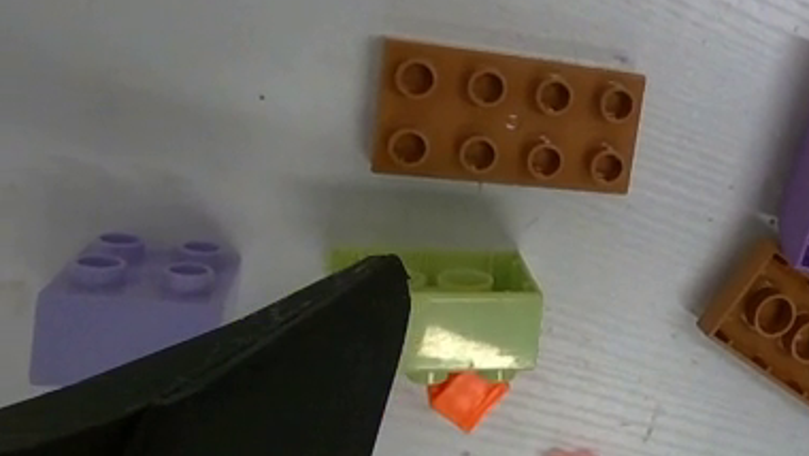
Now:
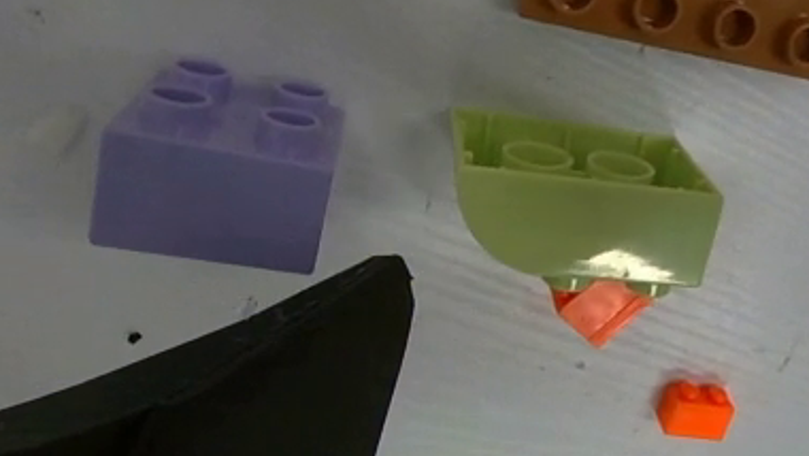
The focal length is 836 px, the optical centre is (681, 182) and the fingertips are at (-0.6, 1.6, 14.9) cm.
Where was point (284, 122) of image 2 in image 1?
[182, 273]
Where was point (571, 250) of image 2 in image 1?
[423, 349]
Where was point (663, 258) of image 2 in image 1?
[502, 348]
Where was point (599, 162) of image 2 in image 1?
[447, 278]
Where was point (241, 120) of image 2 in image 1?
[150, 275]
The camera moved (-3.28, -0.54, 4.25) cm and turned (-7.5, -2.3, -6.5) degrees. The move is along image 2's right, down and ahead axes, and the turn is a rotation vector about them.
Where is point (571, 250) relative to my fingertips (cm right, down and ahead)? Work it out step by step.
In image 1: (423, 349)
Lens distortion: small
Without the rotation = (423, 349) rotated by (7.5, 2.3, 6.5) degrees = (452, 209)
Shift in x = 452 - 571 = -119 px
Pixels from centre = 452 - 681 = -229 px
Depth = (focal length * move right - pixels from centre * move ahead) / shift = (836 * (-3.28) - (-229) * 4.25) / (-119) = (-2742.08 - (-973.25)) / (-119) = -1768.83 / (-119) = 14.9 cm
Right of the camera = (x - centre x) * depth / focal length = (571 - 681) * 14.9 / 836 = -2.0 cm
Down from the camera = (y - centre y) * depth / focal length = (250 - 182) * 14.9 / 836 = 1.2 cm
From the fingertips = (right, down, depth) - fingertips = (-2.0, 1.2, 14.9) - (-0.6, 1.6, 14.9) = (-1.4, -0.4, 0.0) cm
Between the fingers? yes
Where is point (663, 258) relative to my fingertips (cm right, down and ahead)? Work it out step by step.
In image 1: (502, 348)
Lens distortion: small
Without the rotation = (502, 348) rotated by (7.5, 2.3, 6.5) degrees = (528, 217)
Shift in x = 528 - 663 = -135 px
Pixels from centre = 528 - 681 = -153 px
Depth = (focal length * move right - pixels from centre * move ahead) / shift = (836 * (-3.28) - (-153) * 4.25) / (-135) = (-2742.08 - (-650.25)) / (-135) = -2091.83 / (-135) = 15.5 cm
Right of the camera = (x - centre x) * depth / focal length = (663 - 681) * 15.5 / 836 = -0.3 cm
Down from the camera = (y - centre y) * depth / focal length = (258 - 182) * 15.5 / 836 = 1.4 cm
From the fingertips = (right, down, depth) - fingertips = (-0.3, 1.4, 15.5) - (-0.6, 1.6, 14.9) = (0.3, -0.2, 0.6) cm
Between the fingers? maybe
